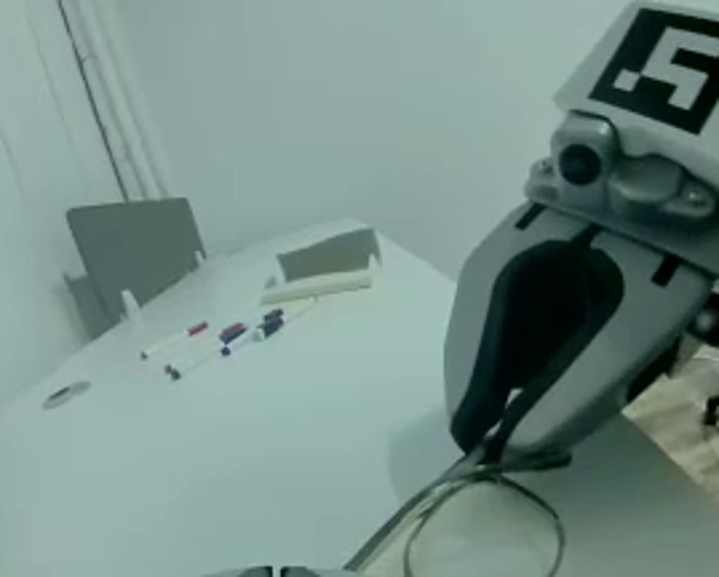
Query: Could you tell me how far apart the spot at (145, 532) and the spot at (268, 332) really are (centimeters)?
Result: 29.0 centimeters
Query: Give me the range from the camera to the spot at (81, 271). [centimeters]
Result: 86.4 centimeters
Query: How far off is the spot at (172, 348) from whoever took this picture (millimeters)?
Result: 490 millimeters
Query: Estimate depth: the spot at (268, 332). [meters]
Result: 0.447 meters
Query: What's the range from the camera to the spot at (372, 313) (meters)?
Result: 0.442 meters
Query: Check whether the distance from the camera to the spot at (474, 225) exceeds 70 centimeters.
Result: Yes
